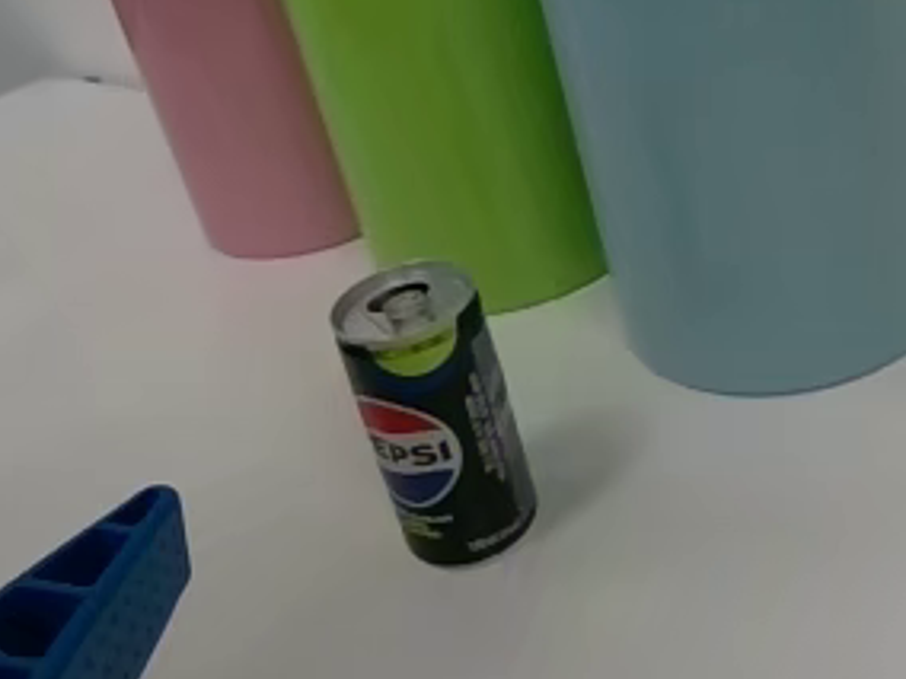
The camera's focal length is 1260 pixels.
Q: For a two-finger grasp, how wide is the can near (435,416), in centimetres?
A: Roughly 5.0 centimetres.
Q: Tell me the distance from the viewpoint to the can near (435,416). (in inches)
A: Roughly 17.1 inches.
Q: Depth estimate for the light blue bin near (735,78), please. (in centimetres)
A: Roughly 47.0 centimetres.
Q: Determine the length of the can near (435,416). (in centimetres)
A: Roughly 11.4 centimetres.
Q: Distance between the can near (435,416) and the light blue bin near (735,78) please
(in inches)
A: Roughly 6.4 inches.
